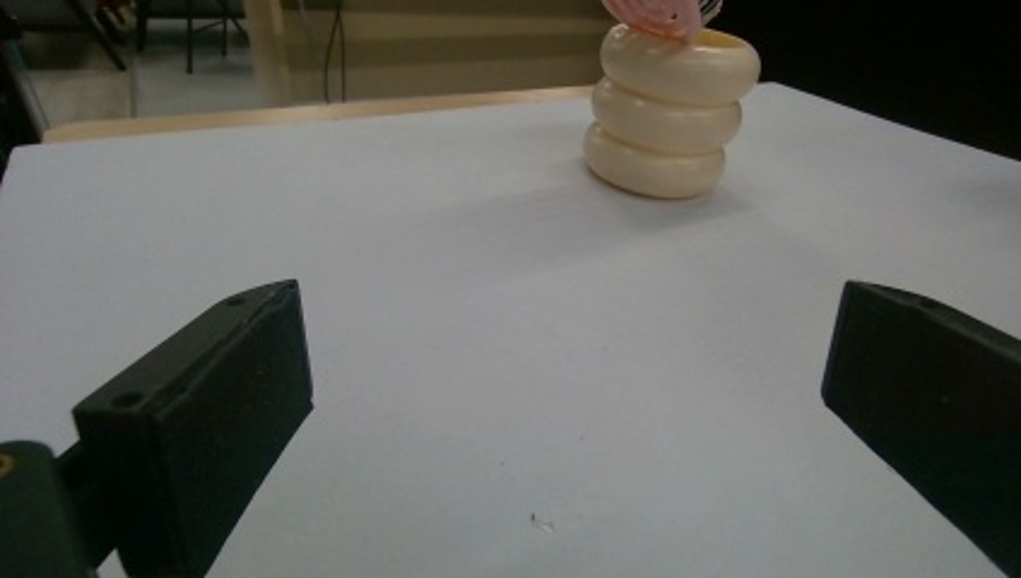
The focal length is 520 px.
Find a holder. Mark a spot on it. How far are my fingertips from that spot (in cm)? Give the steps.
Where the fingertips would meet: at (556, 298), depth ≈ 11.2 cm
Holder: at (670, 111), depth ≈ 32.8 cm
Ahead = object depth − fingertip depth = 32.8 − 11.2 = 21.6 cm
Right of the fingertips ≈ 9.1 cm
Down from the fingertips ≈ -11.4 cm
Distance = √(ahead² + right² + down²) = √(21.6² + 9.1² + (-11.4)²) = 26.1 cm
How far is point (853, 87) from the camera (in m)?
1.173
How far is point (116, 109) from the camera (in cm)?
217.5
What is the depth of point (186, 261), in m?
0.257
